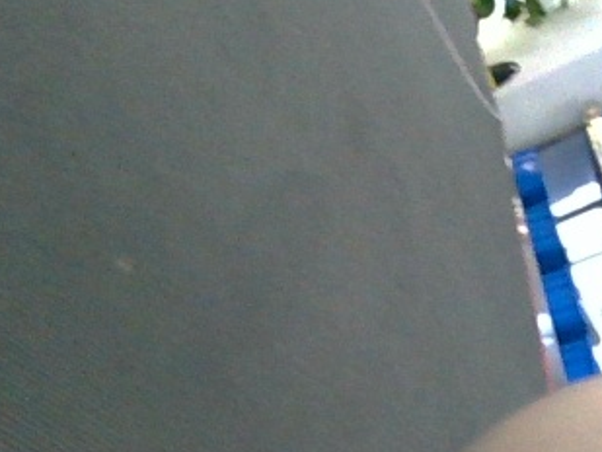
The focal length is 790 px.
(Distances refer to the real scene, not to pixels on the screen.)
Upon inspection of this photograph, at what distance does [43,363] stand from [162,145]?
0.504 feet

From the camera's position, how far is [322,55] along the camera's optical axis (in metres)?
0.672

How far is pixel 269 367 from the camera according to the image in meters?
0.384

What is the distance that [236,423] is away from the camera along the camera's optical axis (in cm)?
33.6

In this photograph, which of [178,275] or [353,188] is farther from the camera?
[353,188]

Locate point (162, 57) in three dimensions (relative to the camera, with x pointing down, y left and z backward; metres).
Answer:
(-0.085, 0.069, -0.421)

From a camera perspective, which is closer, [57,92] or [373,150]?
[57,92]

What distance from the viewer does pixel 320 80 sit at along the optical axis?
2.089 feet

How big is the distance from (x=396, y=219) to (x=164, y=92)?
0.306 metres

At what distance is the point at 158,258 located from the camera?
0.338m

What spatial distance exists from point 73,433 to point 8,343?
3.5 centimetres

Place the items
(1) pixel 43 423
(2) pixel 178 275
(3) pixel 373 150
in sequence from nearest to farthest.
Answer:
(1) pixel 43 423 < (2) pixel 178 275 < (3) pixel 373 150

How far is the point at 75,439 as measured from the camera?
0.249m

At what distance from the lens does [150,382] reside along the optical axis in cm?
29.5

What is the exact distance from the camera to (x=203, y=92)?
446mm

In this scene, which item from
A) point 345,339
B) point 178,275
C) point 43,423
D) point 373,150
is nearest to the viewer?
point 43,423

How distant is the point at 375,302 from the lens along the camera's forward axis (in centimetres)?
54.9

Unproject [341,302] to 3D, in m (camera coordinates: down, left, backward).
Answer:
(0.050, -0.027, -0.499)

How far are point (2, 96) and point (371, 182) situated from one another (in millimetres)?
385

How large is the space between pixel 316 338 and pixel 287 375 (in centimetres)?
5.3

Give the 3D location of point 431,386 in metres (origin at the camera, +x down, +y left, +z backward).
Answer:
(0.124, -0.101, -0.588)

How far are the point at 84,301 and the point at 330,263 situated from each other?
242 millimetres

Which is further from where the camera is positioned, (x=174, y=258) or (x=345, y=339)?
(x=345, y=339)
